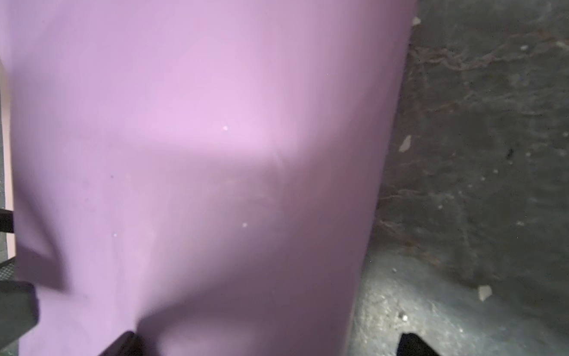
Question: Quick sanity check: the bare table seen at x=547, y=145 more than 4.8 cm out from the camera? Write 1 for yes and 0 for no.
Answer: 1

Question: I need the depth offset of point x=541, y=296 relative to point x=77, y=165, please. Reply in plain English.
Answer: Around 3.0 cm, I think.

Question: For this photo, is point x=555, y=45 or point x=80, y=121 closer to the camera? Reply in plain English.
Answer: That's point x=80, y=121.

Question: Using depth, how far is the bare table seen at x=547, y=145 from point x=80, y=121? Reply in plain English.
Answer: roughly 14.8 cm

